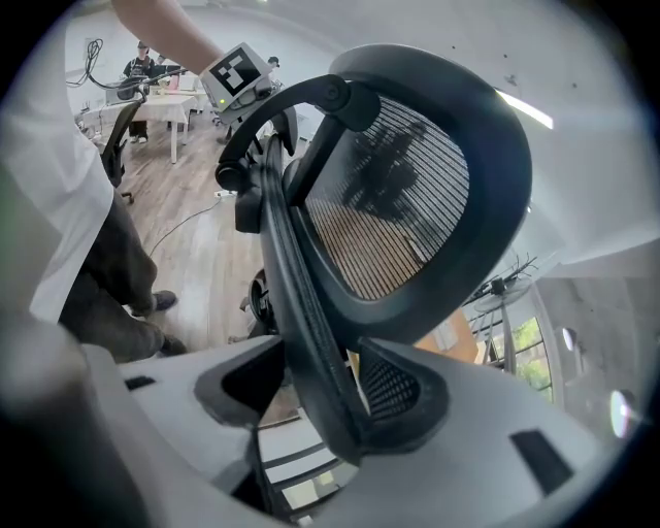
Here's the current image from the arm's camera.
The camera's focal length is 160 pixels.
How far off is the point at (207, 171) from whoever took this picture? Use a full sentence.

From the viewpoint of this photo, the point at (207, 171) is 141 cm away.

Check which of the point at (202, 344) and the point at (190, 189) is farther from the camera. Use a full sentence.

As for the point at (202, 344) and the point at (190, 189), the farther away is the point at (190, 189).

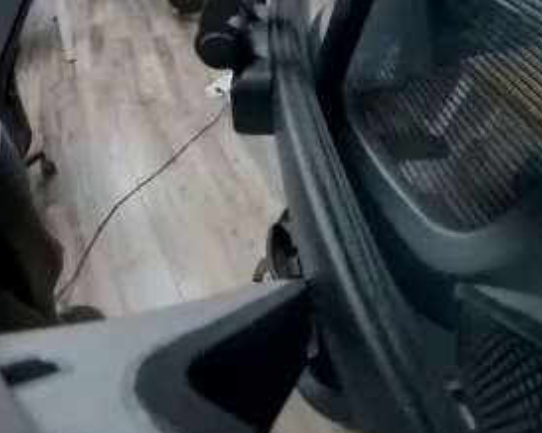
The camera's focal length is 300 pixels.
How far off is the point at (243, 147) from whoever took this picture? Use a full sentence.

From the viewpoint of this photo, the point at (243, 147) is 139 cm away.

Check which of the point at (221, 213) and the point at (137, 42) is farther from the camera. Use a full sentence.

As for the point at (221, 213) and the point at (137, 42), the farther away is the point at (137, 42).

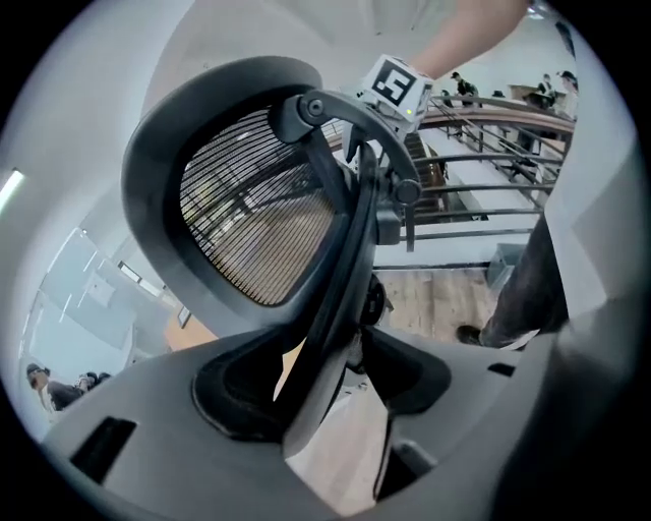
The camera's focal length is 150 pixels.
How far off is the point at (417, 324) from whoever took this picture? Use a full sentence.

From the viewpoint of this photo, the point at (417, 324) is 85 cm away.

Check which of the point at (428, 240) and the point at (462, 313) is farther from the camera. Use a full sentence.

As for the point at (428, 240) and the point at (462, 313), the farther away is the point at (428, 240).

